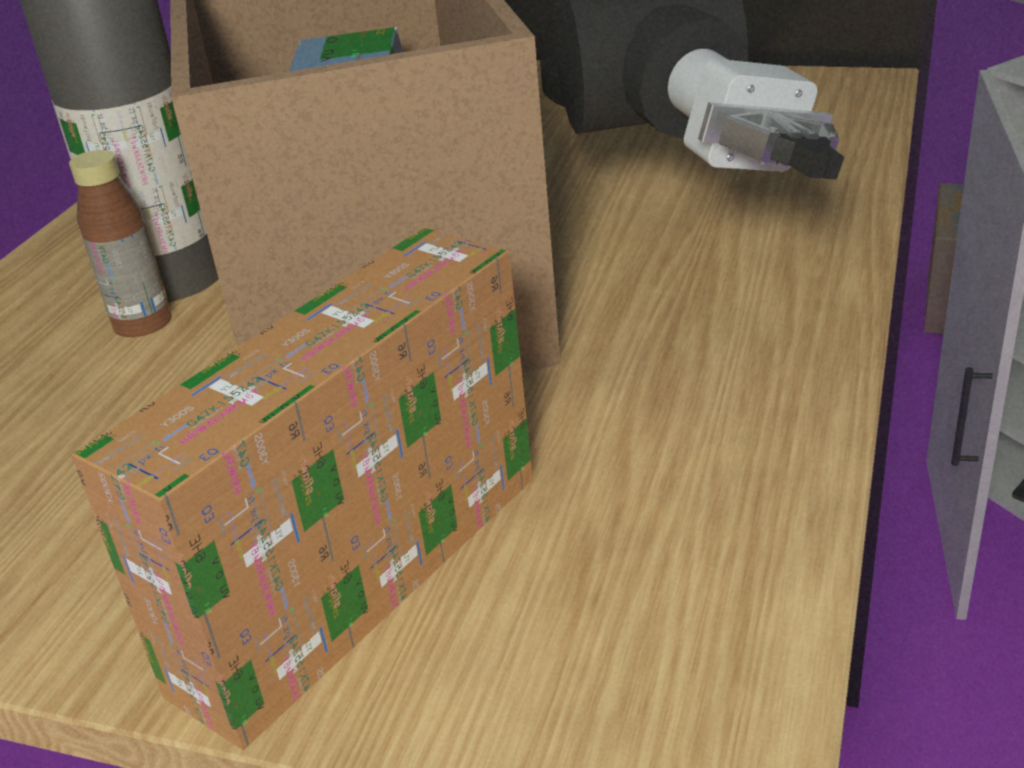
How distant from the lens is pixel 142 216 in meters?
0.84

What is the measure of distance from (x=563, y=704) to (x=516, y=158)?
0.32m

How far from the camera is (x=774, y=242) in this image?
898mm

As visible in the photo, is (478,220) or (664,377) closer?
(478,220)

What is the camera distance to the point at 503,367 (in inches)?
24.87

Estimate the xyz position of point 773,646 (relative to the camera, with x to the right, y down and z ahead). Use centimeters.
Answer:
(12.5, 12.6, 57.1)

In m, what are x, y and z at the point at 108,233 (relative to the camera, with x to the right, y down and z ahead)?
(-0.277, -0.103, 0.820)

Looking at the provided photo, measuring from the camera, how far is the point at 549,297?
758mm

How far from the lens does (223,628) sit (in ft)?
1.68

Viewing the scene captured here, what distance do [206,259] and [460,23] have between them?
0.26 m

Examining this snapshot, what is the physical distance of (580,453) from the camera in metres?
0.71

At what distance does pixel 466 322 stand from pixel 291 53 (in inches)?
16.88

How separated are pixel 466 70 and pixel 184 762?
39.0 centimetres

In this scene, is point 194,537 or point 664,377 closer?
point 194,537

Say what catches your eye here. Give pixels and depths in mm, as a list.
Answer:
- bottle (119, 247): 827 mm

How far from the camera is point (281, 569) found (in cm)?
53.3

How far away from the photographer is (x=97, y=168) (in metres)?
0.80

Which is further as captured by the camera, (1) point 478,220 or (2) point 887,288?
(2) point 887,288
